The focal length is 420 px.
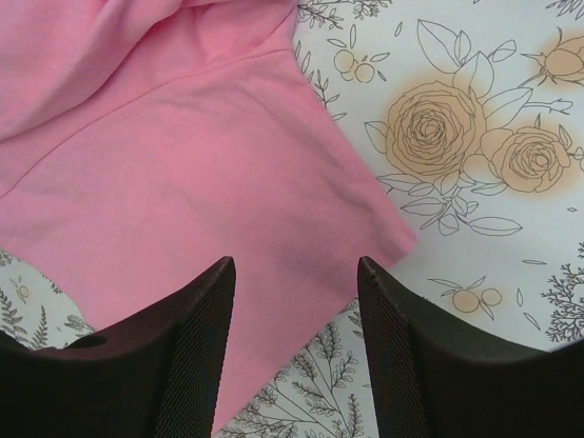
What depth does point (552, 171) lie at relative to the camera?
16.3 cm

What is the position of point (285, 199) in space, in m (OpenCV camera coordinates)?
(-0.003, -0.009, 0.199)

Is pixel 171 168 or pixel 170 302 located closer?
pixel 170 302

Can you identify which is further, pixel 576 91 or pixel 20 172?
pixel 20 172

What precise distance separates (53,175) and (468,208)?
22.1 centimetres

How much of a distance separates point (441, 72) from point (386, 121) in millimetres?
29

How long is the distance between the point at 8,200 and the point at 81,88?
0.100m

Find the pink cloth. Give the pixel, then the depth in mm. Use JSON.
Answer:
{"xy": [172, 167], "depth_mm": 214}

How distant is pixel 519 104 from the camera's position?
16.1cm

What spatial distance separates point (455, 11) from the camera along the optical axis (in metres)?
0.161

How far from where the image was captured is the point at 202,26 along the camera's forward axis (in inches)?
7.56

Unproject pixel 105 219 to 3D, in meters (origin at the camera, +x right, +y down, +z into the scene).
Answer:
(-0.104, 0.000, 0.233)

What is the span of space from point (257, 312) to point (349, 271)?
0.055 meters

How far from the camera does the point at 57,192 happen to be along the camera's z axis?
0.782 ft

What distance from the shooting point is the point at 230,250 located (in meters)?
0.214

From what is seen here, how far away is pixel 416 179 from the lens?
7.06 inches

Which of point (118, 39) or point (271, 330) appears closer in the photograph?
point (118, 39)

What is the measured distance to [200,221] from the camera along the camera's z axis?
21.6 cm
